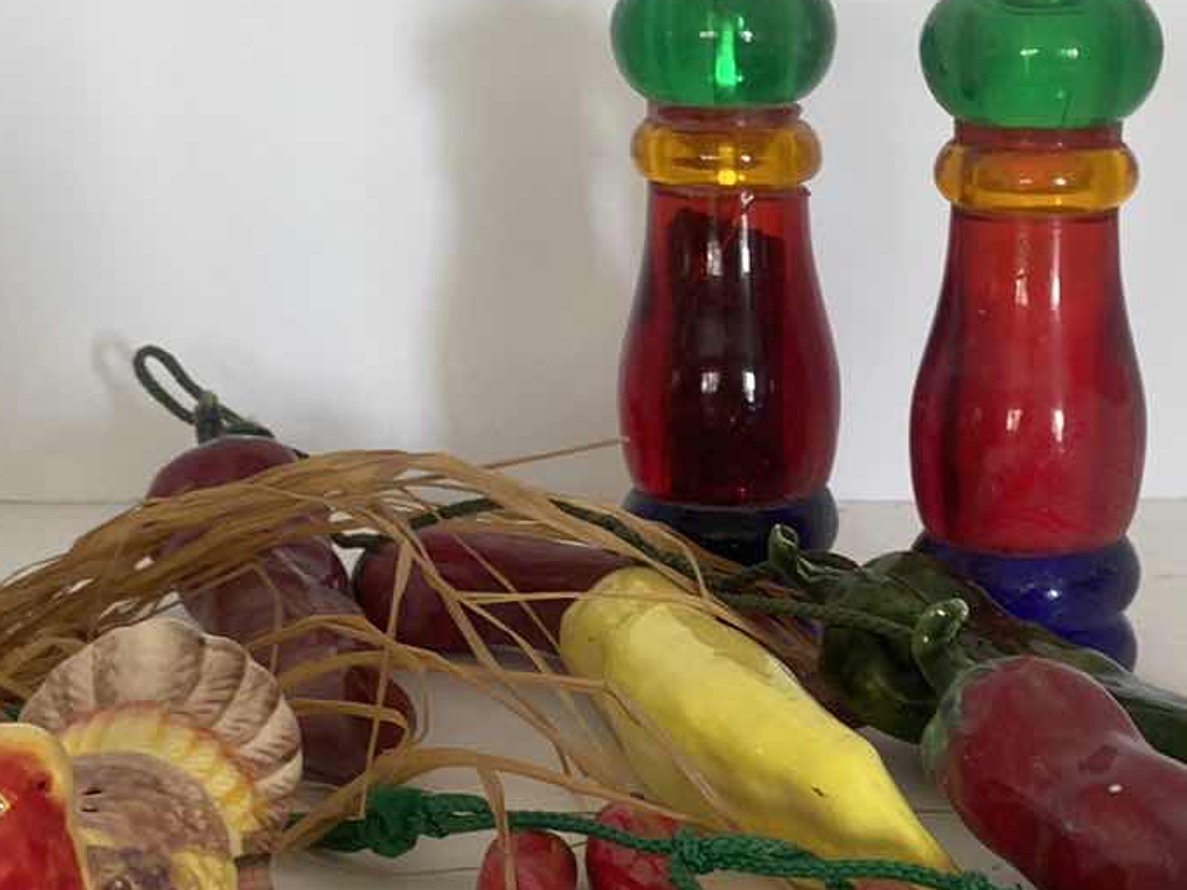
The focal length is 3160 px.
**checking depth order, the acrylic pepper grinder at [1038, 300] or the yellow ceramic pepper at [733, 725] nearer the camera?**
The yellow ceramic pepper is closer to the camera.

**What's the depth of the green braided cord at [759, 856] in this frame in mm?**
Depth: 638 mm.

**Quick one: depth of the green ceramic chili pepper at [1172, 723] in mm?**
713 mm, roughly.

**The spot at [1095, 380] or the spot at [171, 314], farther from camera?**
I think the spot at [171, 314].

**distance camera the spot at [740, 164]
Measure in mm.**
Estimated at 844 mm.

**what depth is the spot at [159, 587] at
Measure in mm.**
The camera is 759 mm from the spot at [159, 587].

